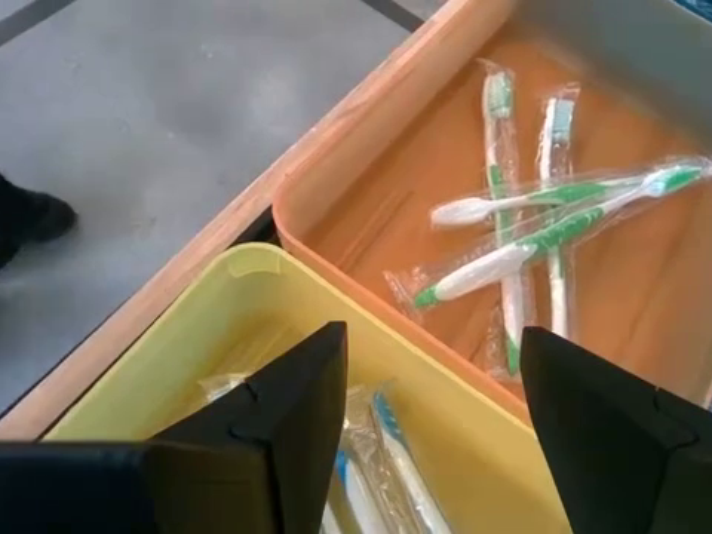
[request] I'd like the distance from the camera to pixel (604,165).
[a] 80 mm
[b] 187 mm
[c] 122 mm
[d] 287 mm
[reply] d
[request] Is distance camera to pixel (494,275) smaller than 200 mm?
[a] Yes
[b] No
[reply] b
[request] Which is closer: pixel (632,33), pixel (138,146)?
[a] pixel (138,146)
[b] pixel (632,33)
[reply] b
[request] What distance is pixel (430,37) from the camera at?
[a] 167 mm
[b] 257 mm
[reply] b
[request] Out of pixel (430,74) and pixel (22,80), which is closer in?
[a] pixel (22,80)
[b] pixel (430,74)
[reply] b
[request] Distance, pixel (138,146) to pixel (604,165)?
[a] 2324 mm
[b] 1252 mm
[c] 4315 mm
[reply] b
